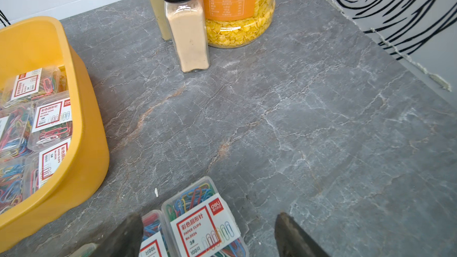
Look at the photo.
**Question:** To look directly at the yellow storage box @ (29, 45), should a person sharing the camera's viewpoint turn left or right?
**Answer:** left

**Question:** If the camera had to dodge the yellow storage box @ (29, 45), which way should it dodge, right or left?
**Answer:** right

